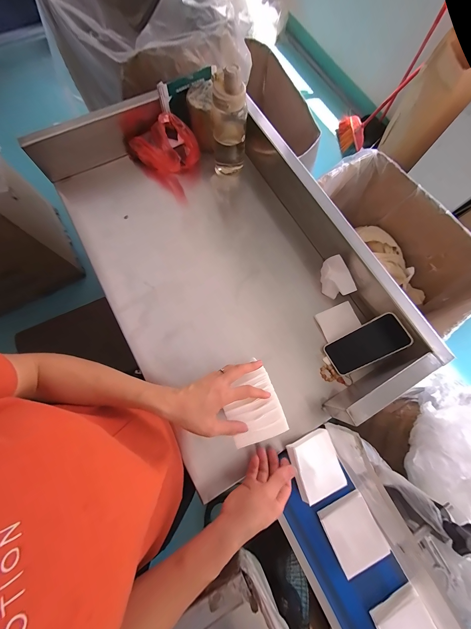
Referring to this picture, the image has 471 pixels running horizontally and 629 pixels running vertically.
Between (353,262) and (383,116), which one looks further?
(383,116)

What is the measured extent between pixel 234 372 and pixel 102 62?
1112mm

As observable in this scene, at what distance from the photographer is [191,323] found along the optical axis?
54.5cm

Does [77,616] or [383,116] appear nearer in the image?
[77,616]

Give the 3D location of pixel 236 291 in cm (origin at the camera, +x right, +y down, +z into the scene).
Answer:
(0.2, -5.4, 56.8)

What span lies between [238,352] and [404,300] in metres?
0.365

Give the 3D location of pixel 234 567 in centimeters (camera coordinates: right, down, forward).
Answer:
(-0.2, 38.1, 35.5)

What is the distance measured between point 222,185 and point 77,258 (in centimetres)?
138.4

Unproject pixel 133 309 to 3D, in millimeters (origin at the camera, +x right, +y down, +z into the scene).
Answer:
(-229, -10, 530)

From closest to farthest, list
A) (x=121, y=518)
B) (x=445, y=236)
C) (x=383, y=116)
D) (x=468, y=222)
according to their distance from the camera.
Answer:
(x=121, y=518) → (x=445, y=236) → (x=468, y=222) → (x=383, y=116)

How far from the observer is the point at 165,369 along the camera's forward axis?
52.5 cm

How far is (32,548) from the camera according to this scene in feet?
0.562

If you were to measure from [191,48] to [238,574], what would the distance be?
43.06 inches

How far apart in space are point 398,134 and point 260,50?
35.58 inches

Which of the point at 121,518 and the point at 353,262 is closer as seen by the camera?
the point at 121,518

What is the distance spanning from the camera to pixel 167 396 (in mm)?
349

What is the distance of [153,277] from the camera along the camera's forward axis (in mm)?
541

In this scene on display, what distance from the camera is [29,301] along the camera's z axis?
1.379 meters

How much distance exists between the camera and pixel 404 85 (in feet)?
4.653

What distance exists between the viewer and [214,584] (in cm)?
34.6

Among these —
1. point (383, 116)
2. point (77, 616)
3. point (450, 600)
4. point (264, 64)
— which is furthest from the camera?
point (383, 116)

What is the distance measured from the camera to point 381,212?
2.862ft

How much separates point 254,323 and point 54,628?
1.580 ft
